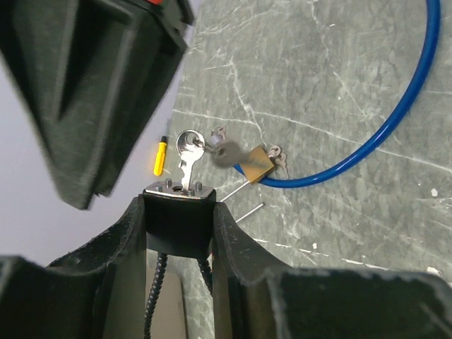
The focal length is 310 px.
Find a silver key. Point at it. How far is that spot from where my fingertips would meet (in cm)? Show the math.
Where the fingertips would meet: at (185, 207), depth ≈ 14.9 cm
Silver key: at (189, 140), depth ≈ 13.9 cm
Ahead = object depth - fingertip depth = 13.9 - 14.9 = -1.0 cm
Right of the fingertips ≈ 0.2 cm
Down from the fingertips ≈ -3.1 cm
Straight-line distance = sqrt(ahead^2 + right^2 + down^2) = sqrt((-1.0)^2 + 0.2^2 + (-3.1)^2) = 3.3 cm
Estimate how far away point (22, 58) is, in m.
0.113
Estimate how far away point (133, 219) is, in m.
0.113
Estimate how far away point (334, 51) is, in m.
0.445
